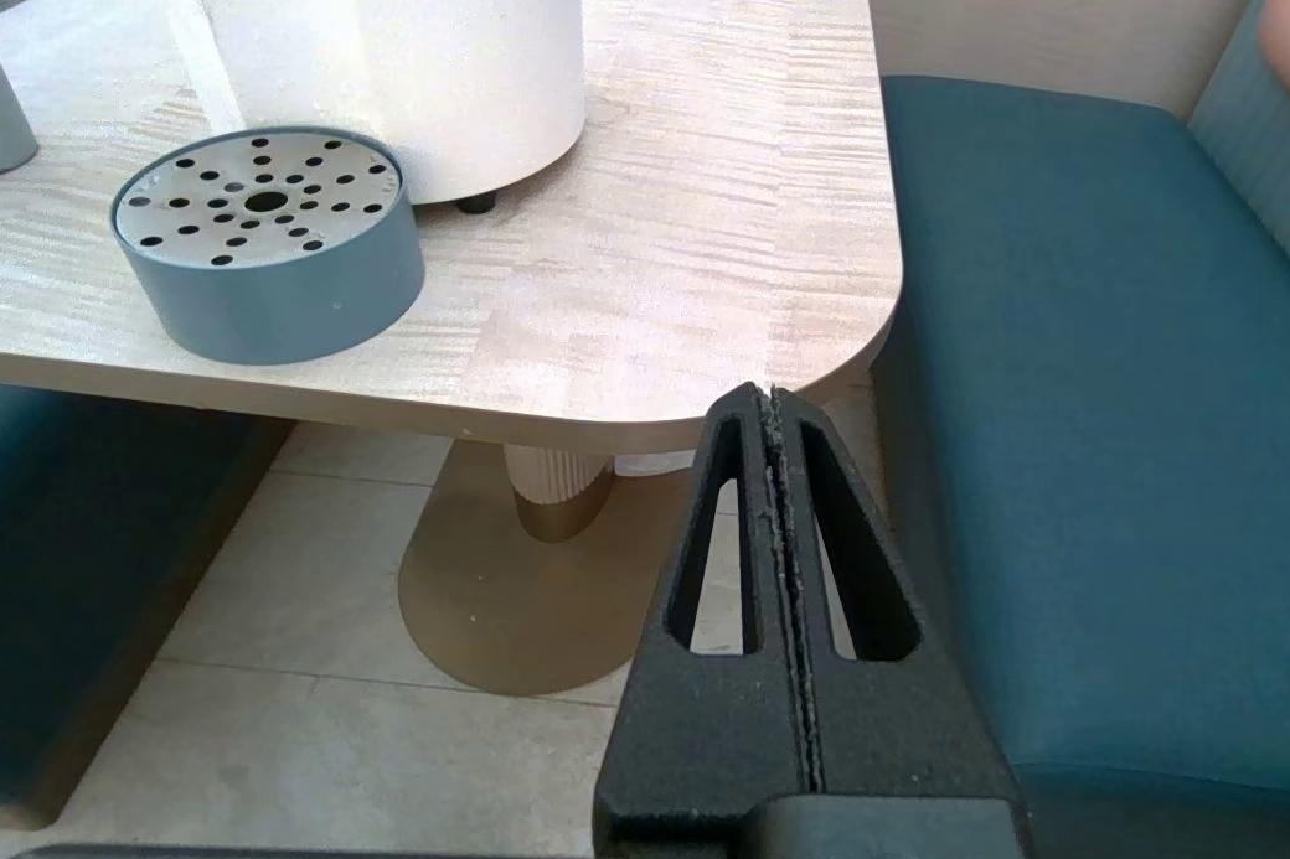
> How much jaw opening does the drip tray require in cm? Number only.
11.0
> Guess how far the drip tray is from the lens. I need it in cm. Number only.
31.5
